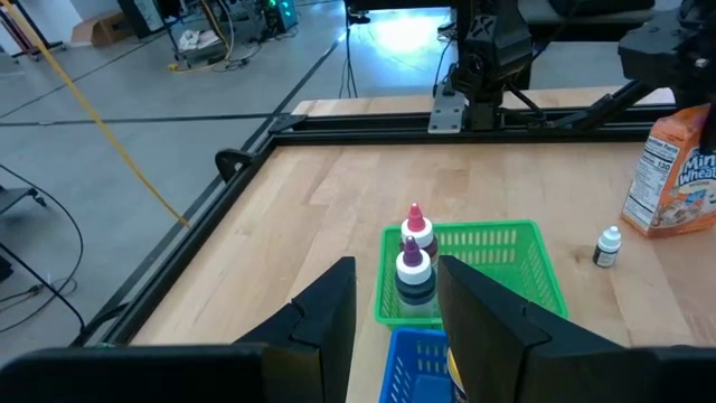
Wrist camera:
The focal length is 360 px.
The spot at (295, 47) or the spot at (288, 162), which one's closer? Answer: The spot at (288, 162) is nearer.
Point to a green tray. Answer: (526, 269)
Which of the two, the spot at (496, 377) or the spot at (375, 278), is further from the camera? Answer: The spot at (375, 278) is deeper.
